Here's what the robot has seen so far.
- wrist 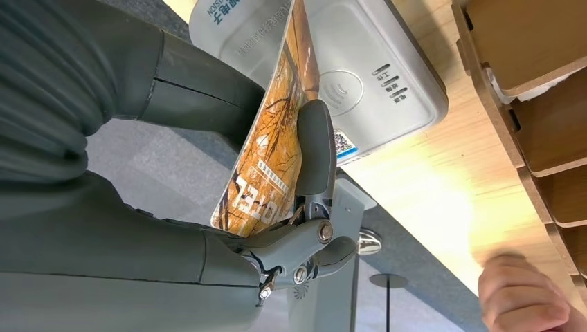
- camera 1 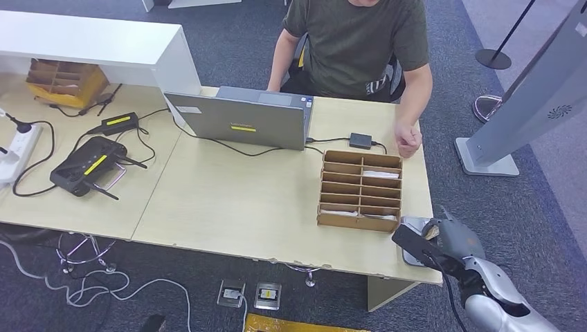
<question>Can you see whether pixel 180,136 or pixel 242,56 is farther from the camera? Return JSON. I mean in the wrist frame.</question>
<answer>{"answer": "pixel 180,136"}</answer>
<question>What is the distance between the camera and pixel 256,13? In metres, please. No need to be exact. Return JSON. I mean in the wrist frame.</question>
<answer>{"answer_m": 0.14}</answer>
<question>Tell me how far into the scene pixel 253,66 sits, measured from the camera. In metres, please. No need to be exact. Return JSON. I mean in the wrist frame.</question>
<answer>{"answer_m": 0.16}</answer>
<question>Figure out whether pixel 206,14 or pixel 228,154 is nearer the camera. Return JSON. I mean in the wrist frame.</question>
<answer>{"answer": "pixel 206,14"}</answer>
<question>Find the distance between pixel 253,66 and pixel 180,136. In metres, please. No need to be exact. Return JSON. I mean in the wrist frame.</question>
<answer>{"answer_m": 1.41}</answer>
